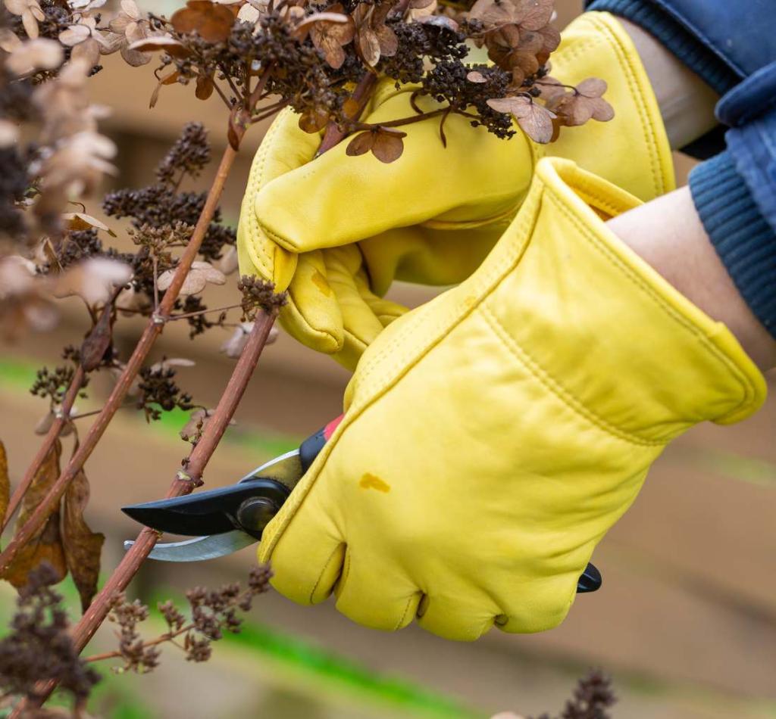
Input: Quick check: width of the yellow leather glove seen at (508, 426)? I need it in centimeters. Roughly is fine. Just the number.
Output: 11
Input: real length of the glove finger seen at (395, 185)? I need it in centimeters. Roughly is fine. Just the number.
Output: 12
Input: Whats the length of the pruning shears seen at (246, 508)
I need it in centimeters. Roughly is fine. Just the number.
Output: 20
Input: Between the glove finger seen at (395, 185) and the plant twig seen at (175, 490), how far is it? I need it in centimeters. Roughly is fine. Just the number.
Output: 16
